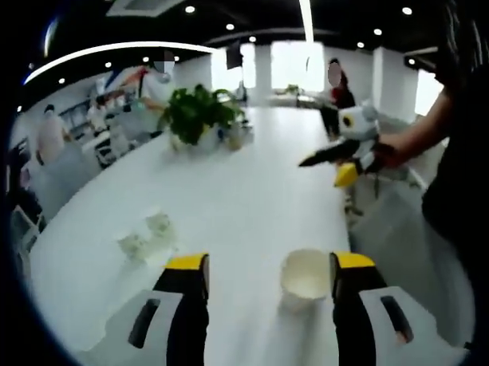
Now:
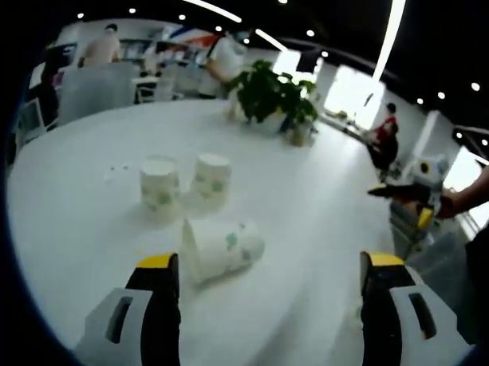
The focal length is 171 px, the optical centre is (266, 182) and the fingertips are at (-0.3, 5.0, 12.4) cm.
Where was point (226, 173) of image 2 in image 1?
[163, 216]
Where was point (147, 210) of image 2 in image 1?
[130, 261]
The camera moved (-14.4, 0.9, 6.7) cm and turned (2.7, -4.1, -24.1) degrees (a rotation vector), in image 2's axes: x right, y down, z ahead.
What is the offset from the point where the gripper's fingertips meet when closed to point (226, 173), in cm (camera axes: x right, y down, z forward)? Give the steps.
Same point in image 1: (163, 216)
Lens distortion: too large to triangulate
Estimated depth ~ 24.6 cm
Right of the camera = (x - centre x) * depth / focal length = (226 - 266) * 24.6 / 171 = -5.8 cm
Down from the camera = (y - centre y) * depth / focal length = (173 - 182) * 24.6 / 171 = -1.3 cm
From the fingertips = (right, down, depth) - fingertips = (-5.8, -1.3, 24.6) - (-0.3, 5.0, 12.4) = (-5.5, -6.3, 12.2) cm
Between the fingers? no
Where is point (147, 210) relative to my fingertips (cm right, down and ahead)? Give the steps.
Same point in image 1: (130, 261)
Lens distortion: too large to triangulate
Estimated depth ~ 19.4 cm
Right of the camera ~ -16.6 cm
Down from the camera ~ 3.9 cm
From the fingertips = (right, down, depth) - fingertips = (-16.6, 3.9, 19.4) - (-0.3, 5.0, 12.4) = (-16.3, -1.1, 7.0) cm
Between the fingers? no
